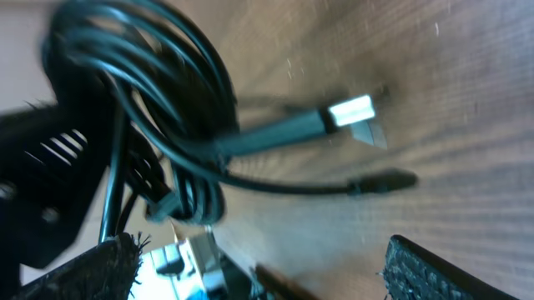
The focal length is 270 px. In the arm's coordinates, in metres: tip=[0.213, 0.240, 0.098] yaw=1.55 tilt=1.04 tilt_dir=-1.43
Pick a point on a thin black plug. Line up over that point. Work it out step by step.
Thin black plug: at (384, 180)
Where the gripper would land: (446, 157)
Error right in the image ≈ -0.031 m
Error up in the image ≈ -0.038 m
Image right, in the arm's axes = (cos(yaw), sin(yaw)) = (cos(1.55), sin(1.55)) = (0.021, 1.000)
Image up, in the arm's axes = (-sin(yaw), cos(yaw)) = (-1.000, 0.021)
Move = error right · image right + error up · image up = -0.031 · (0.021, 1.000) + (-0.038) · (-1.000, 0.021) = (0.037, -0.032) m
Goal = tip + move = (0.213, 0.240) + (0.037, -0.032) = (0.250, 0.208) m
Distance to move = √(0.037² + (-0.032)²) = 0.049 m
Lined up to begin with (within 0.02 m)? 0.049 ≥ 0.02, so no
